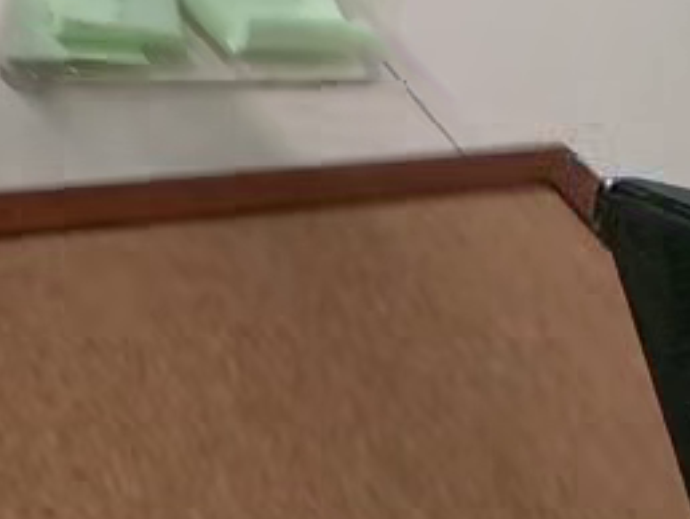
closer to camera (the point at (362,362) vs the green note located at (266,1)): the point at (362,362)
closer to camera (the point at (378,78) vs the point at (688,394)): the point at (688,394)
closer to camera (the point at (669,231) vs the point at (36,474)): the point at (669,231)
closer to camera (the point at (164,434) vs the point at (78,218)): the point at (164,434)
